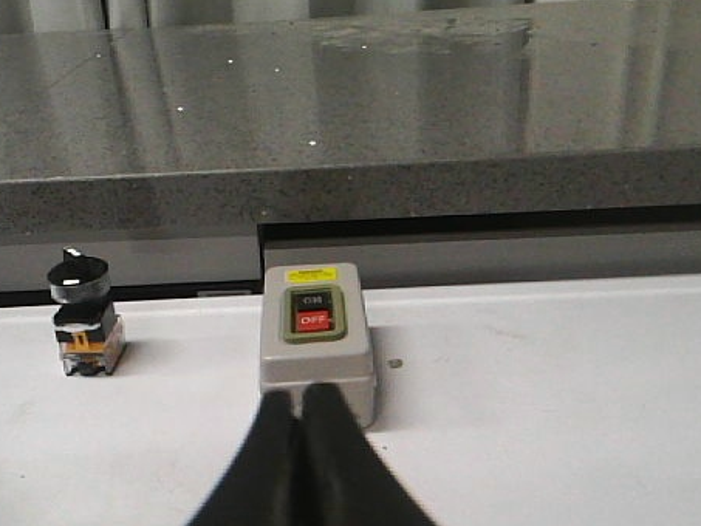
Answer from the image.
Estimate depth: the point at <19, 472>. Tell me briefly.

38.0 centimetres or so.

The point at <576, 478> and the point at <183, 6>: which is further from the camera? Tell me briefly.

The point at <183, 6> is further away.

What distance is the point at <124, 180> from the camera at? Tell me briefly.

48.6 centimetres.

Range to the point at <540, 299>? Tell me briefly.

It's about 52.5 centimetres away.

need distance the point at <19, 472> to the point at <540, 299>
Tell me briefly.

33.8 centimetres

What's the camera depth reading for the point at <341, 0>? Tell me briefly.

110.5 centimetres from the camera.

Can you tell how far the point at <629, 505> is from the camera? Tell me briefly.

35.6 centimetres from the camera.

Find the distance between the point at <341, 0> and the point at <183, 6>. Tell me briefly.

Just about 22.9 centimetres.

